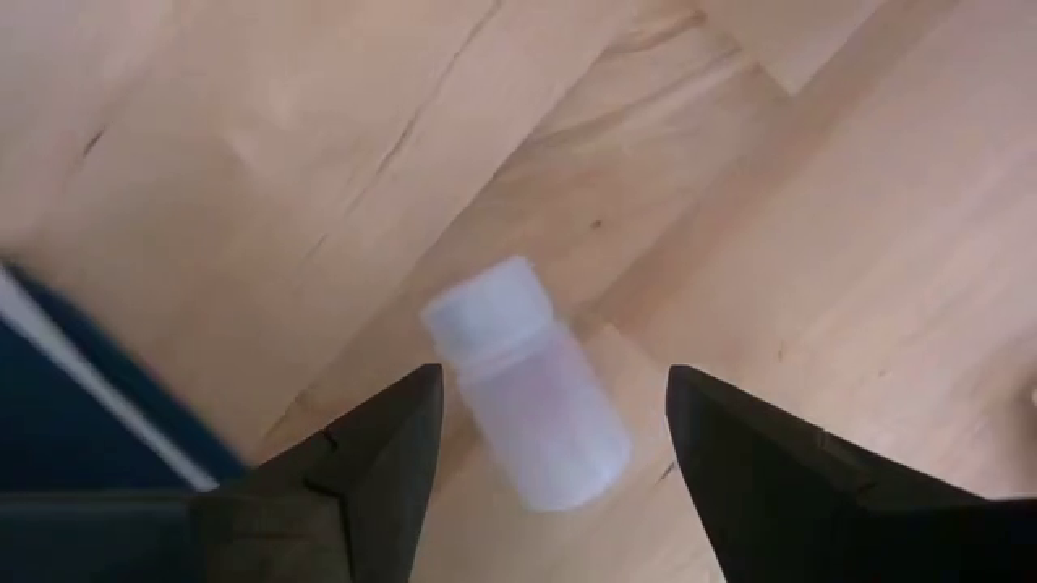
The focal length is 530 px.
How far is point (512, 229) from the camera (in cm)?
13.4
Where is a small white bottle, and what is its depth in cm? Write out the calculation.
Pixel: (527, 404)
Endpoints: (470, 277), (590, 499)
Size in pixels = √((590 - 470)² + (499 - 277)²) = 252 px
Physical size ≈ 6.8 cm
Distance = focal length × physical size / size in pixels = 530 × 6.8 / 252 = 14.3 cm
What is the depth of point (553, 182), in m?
0.131
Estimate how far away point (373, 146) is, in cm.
13.1
